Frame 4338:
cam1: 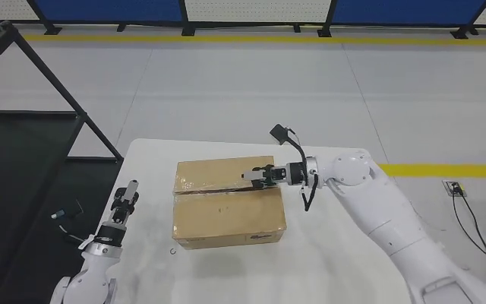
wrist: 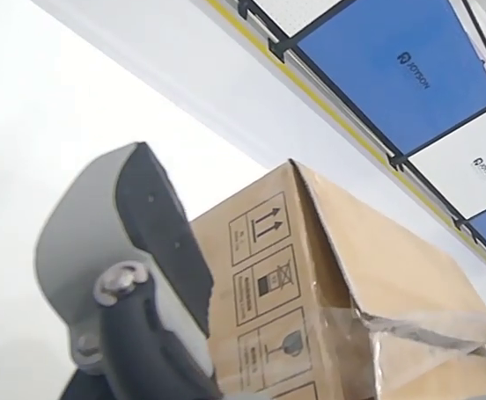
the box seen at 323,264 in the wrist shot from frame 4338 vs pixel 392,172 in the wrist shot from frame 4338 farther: pixel 392,172 in the wrist shot from frame 4338
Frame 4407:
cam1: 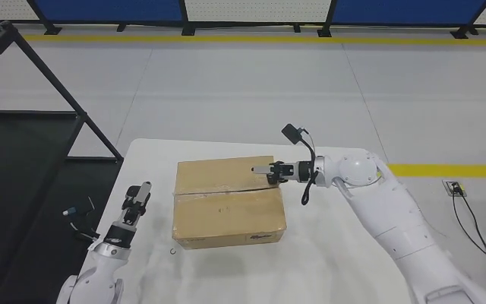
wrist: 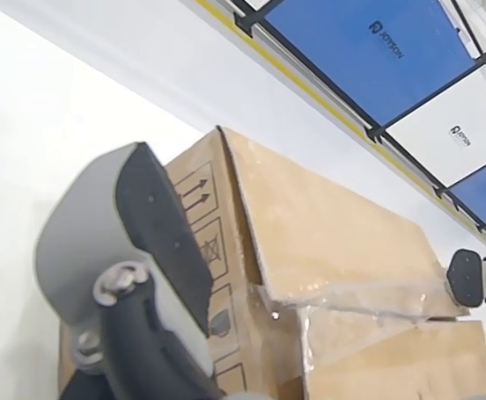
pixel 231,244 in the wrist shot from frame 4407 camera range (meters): 0.23
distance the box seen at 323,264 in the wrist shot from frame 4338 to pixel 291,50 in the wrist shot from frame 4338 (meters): 2.58
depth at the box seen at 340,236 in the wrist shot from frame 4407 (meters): 0.30
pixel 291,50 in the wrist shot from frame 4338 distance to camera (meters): 2.62
